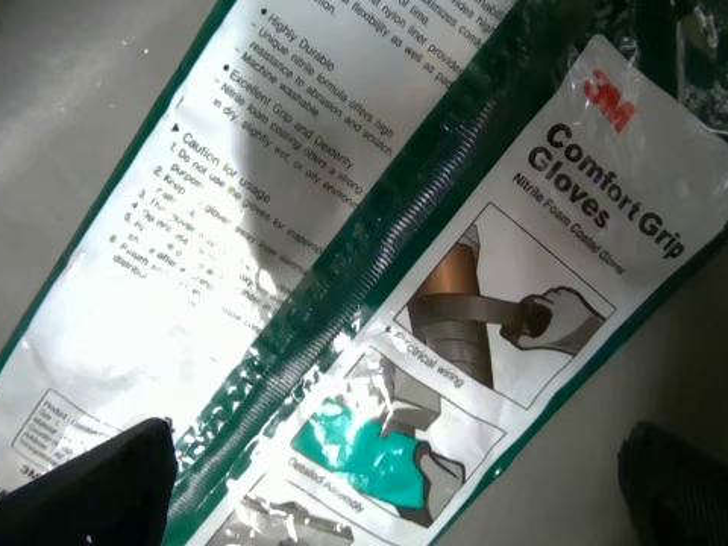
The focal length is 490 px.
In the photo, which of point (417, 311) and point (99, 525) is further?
point (417, 311)

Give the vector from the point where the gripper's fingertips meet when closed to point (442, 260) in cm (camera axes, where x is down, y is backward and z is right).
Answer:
(-3.7, -4.0, 1.7)

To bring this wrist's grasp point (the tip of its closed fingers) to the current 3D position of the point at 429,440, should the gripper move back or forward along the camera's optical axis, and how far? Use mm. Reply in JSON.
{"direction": "forward", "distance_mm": 54}

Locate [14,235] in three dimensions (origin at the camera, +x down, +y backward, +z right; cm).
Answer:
(-1.0, -13.8, -9.4)

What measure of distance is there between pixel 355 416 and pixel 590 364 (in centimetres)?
7.2

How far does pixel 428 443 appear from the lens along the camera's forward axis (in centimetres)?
14.9

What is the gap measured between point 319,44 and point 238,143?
0.032 m

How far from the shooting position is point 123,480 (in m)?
0.082

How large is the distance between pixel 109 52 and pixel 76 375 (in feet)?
0.295

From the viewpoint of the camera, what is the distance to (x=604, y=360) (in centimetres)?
14.2

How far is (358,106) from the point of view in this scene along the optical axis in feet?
0.411

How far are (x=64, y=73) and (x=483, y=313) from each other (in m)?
0.125

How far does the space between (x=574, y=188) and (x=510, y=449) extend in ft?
0.266

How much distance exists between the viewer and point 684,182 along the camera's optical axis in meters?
0.128

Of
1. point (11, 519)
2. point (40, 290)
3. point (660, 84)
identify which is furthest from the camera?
point (40, 290)

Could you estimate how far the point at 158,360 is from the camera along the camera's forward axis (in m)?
0.146

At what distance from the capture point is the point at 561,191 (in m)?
0.129

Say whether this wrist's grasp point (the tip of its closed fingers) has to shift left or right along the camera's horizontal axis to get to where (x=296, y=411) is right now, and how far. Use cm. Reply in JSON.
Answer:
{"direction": "left", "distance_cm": 2.5}

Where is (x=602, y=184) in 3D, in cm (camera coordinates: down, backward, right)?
(-2.4, -12.8, 6.4)

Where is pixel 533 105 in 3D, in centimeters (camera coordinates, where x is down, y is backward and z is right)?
(-4.3, -12.3, 4.3)

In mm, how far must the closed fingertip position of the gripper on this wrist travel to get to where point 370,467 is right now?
62

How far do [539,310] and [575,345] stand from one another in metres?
0.016

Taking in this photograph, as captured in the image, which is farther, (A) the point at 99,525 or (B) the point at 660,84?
(B) the point at 660,84

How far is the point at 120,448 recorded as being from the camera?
3.24 inches

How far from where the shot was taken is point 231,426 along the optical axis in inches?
5.89

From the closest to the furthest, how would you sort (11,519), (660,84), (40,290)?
(11,519)
(660,84)
(40,290)

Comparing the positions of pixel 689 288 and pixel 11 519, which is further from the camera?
pixel 689 288
